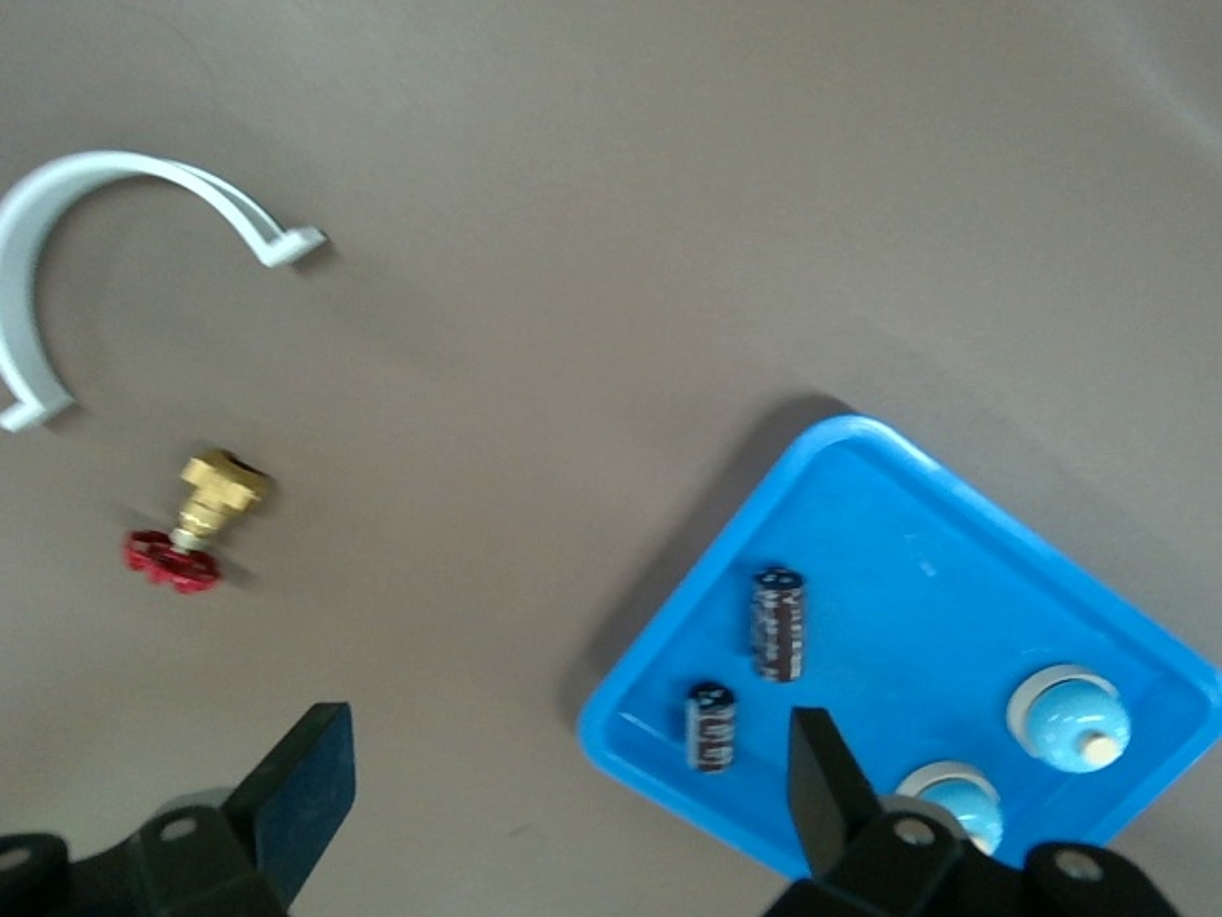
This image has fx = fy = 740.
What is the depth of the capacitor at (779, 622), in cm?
42.6
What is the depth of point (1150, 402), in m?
0.419
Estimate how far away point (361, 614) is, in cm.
45.0
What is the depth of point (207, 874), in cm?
9.4
